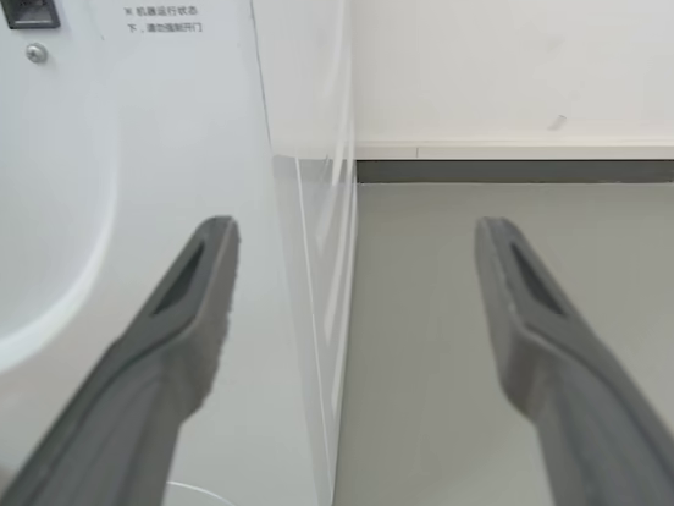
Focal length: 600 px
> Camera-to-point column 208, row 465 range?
43.9 cm
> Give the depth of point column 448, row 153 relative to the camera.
92.8 cm
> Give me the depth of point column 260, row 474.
44.4 cm
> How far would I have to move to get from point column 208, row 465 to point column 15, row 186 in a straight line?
23.5 cm
